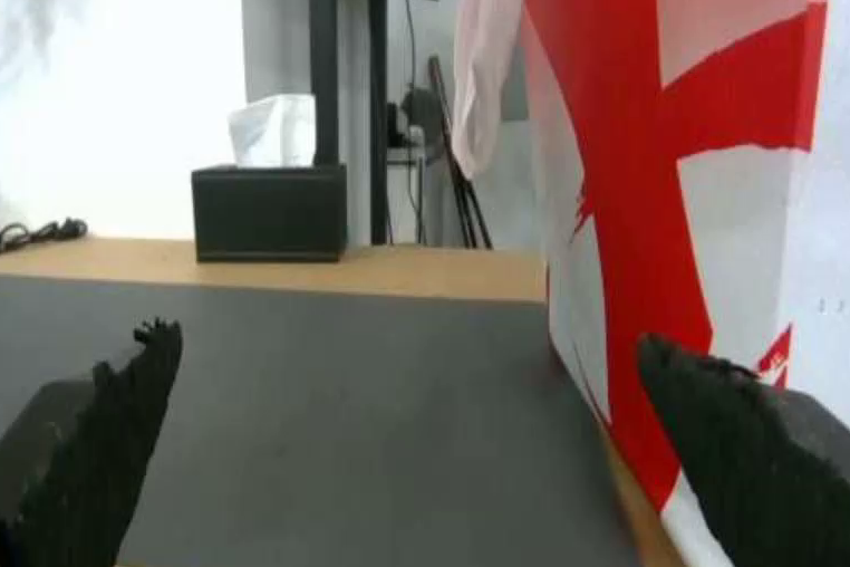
Operator: I'd like the real length of the black tissue box at (254, 214), please. [mm] A rough figure will do.
Robot: About 210 mm.
Operator: Quick one: depth of the black tissue box at (254, 214)? [mm] A rough figure will do.
Robot: Close to 737 mm.
